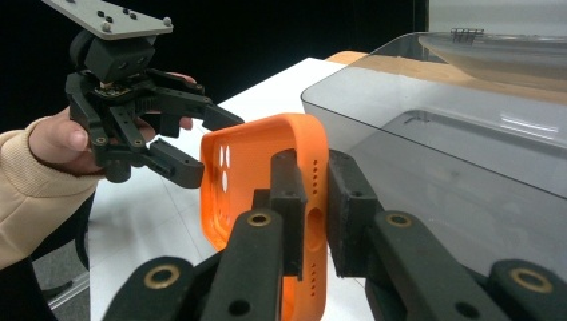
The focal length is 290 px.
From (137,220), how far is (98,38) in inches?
8.87

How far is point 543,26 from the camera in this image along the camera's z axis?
43.46 inches

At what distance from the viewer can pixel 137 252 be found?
1.026 ft

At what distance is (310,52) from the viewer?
4.258 ft

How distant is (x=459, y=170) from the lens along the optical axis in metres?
0.16

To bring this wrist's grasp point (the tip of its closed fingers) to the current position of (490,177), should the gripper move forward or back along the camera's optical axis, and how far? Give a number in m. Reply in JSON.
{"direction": "forward", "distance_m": 0.034}

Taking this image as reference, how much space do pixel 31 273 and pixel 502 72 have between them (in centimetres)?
65.1

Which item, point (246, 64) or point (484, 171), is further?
point (246, 64)

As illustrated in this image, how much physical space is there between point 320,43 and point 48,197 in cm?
123.7

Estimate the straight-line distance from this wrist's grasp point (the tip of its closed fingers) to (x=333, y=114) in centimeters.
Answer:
13.3

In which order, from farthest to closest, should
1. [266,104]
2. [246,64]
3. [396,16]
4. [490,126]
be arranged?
[396,16], [246,64], [266,104], [490,126]

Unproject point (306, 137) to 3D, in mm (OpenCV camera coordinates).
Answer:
(8, -7, 95)

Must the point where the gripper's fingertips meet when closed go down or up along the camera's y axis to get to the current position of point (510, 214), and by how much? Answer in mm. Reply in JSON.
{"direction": "down", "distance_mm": 22}

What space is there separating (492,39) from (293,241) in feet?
0.99

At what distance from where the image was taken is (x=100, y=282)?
0.959 ft

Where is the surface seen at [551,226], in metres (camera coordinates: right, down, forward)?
(0.128, 0.032, 0.137)

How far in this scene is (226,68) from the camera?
3.689ft

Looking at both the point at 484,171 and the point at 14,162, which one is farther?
the point at 14,162

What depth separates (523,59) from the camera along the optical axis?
0.878 feet

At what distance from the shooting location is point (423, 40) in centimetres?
32.2

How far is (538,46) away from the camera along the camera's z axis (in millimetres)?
245

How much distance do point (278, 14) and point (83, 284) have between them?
1351mm

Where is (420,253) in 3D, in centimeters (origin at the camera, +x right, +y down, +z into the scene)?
(2.8, 1.9, 5.8)

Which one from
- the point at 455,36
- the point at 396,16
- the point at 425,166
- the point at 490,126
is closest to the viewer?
the point at 425,166

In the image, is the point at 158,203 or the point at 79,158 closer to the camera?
the point at 79,158

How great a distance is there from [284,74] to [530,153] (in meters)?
0.44

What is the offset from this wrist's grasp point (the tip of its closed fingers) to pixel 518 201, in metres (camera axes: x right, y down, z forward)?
(0.107, 0.014, 0.030)
